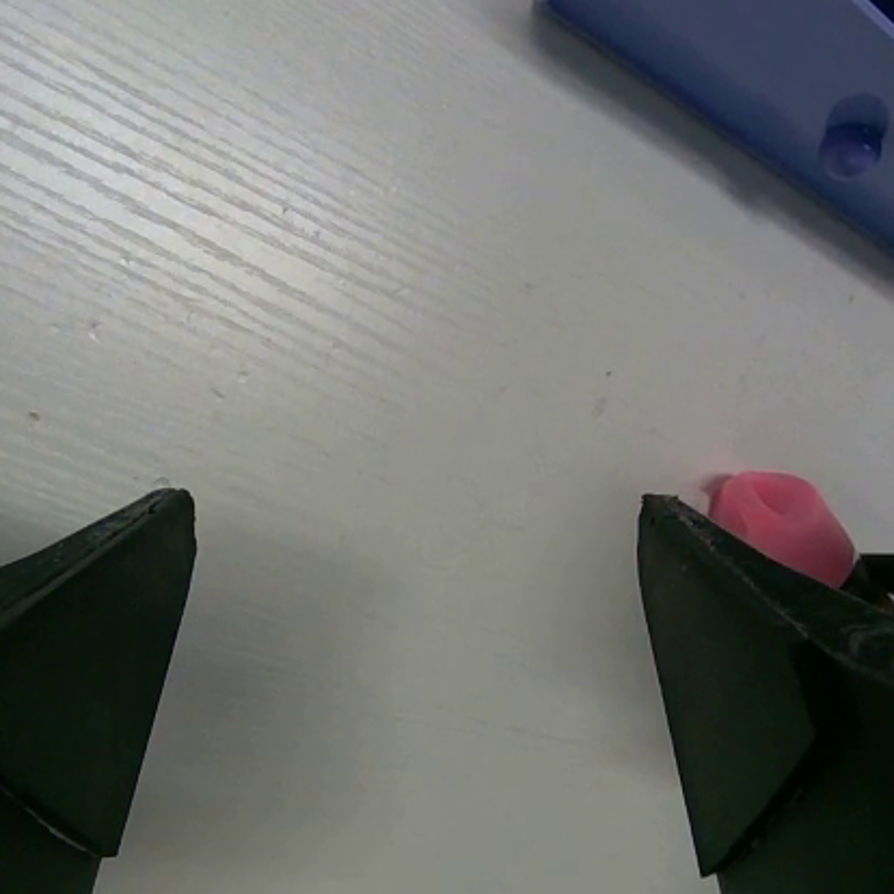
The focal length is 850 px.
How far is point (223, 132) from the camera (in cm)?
21.5
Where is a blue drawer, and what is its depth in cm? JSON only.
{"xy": [877, 42], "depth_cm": 22.8}
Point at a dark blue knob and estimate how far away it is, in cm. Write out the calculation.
Position in the image: (854, 145)
Endpoints: (819, 152), (882, 152)
Span in the image = 882 - 819 = 63 px
Physical span ≈ 1.9 cm
Depth = focal length · physical span / span in the image = 850 · 1.9 / 63 = 25.6 cm
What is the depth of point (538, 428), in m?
0.271
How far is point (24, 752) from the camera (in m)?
0.091
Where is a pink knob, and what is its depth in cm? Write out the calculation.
Position in the image: (776, 512)
Endpoints: (726, 481), (854, 560)
Span in the image = √((854 - 726)² + (560 - 481)²) = 150 px
Physical span ≈ 5.3 cm
Depth = focal length · physical span / span in the image = 850 · 5.3 / 150 = 30.0 cm
